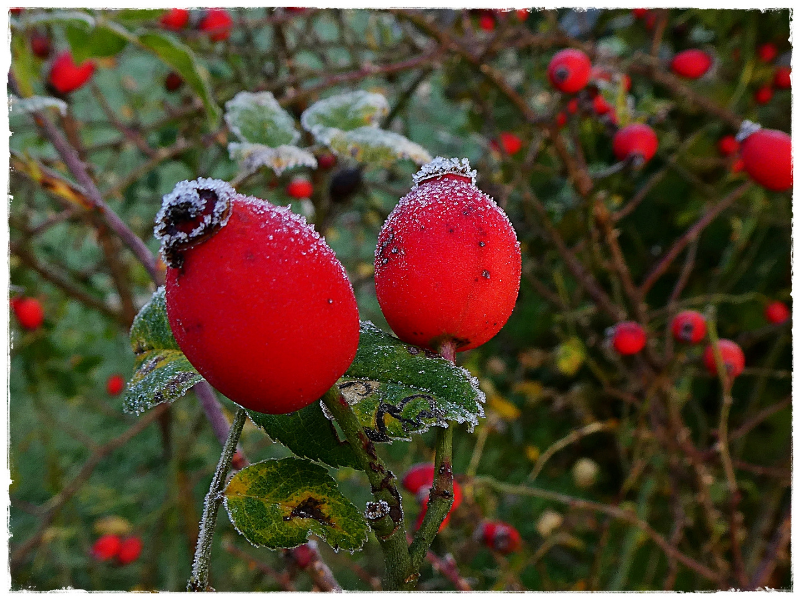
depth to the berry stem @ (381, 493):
10.1cm
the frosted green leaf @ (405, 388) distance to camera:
10.6cm
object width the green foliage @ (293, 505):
1.0cm
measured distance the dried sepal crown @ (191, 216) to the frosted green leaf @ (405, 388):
3.0cm
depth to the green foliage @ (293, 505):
10.8cm
